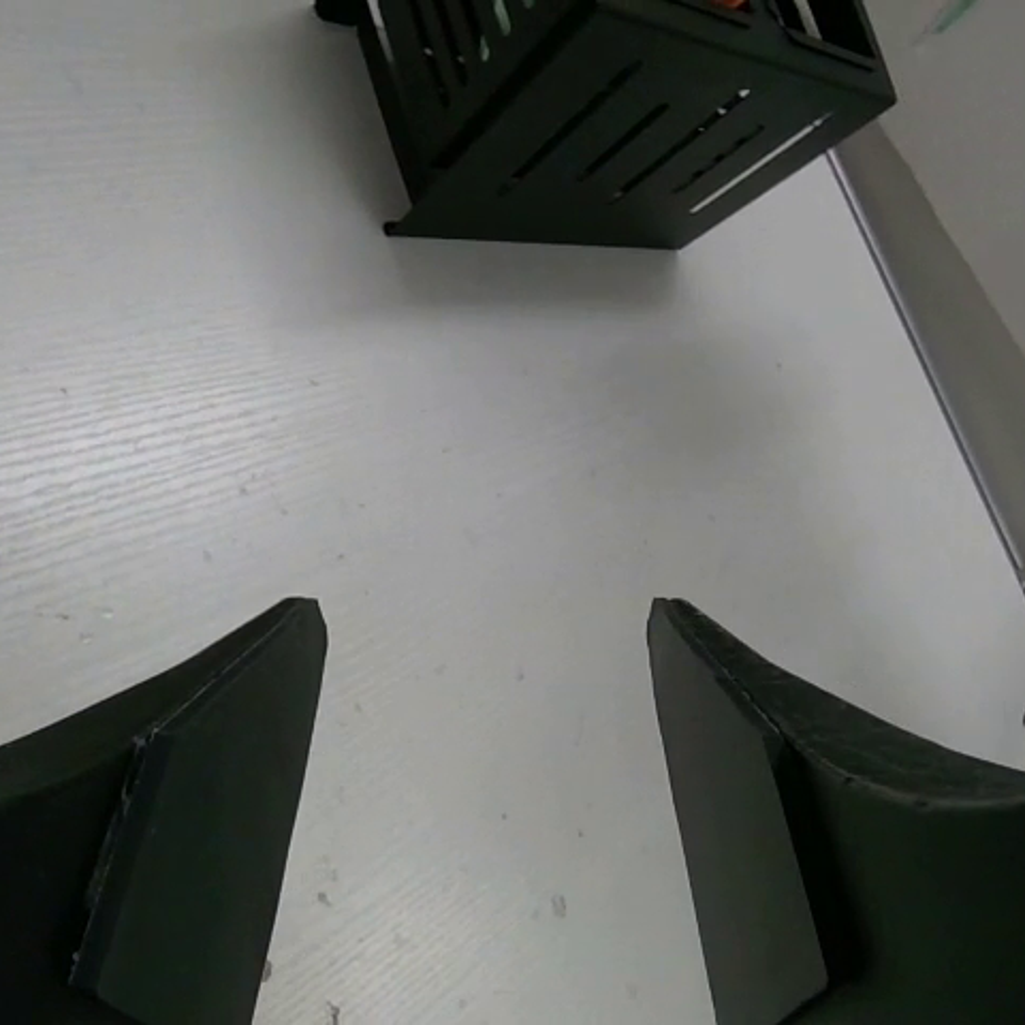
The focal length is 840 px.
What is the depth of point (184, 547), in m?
0.26
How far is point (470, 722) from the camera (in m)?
0.30
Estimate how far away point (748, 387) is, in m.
0.46
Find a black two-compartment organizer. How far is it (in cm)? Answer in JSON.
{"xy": [588, 122], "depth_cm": 29.5}
